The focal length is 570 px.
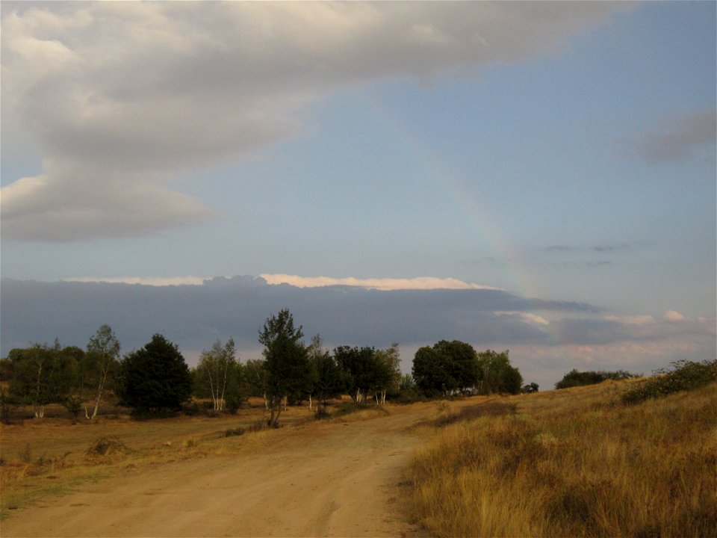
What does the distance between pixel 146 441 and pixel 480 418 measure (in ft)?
69.2

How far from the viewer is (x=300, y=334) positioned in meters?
35.2

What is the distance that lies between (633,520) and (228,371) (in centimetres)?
7062

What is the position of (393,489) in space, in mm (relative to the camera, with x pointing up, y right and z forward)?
(-4737, 745, 12141)

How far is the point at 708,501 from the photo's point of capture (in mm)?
7523

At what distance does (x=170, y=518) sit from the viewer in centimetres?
952

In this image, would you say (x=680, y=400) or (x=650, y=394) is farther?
(x=650, y=394)

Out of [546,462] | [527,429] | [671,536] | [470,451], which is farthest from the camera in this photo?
[527,429]

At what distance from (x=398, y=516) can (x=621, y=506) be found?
3.66m

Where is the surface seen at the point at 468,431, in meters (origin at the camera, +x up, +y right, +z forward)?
(-4.99, 3.38, 17.36)

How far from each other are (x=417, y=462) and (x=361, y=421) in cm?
2706

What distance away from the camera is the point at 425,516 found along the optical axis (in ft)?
30.1

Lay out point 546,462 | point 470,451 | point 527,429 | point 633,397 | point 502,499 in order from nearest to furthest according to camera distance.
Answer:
1. point 502,499
2. point 546,462
3. point 470,451
4. point 527,429
5. point 633,397

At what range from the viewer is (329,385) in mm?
55719

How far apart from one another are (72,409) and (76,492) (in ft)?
153

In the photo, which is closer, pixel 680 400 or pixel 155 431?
pixel 680 400

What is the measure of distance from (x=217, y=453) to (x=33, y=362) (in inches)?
1806

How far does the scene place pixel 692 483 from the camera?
8266 millimetres

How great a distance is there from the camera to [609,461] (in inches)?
398

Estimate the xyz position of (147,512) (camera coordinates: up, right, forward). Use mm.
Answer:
(-4315, -3733, 10008)

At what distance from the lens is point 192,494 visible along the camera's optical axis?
1185 centimetres

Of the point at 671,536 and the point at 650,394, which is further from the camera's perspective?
the point at 650,394

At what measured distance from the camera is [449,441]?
15344 mm
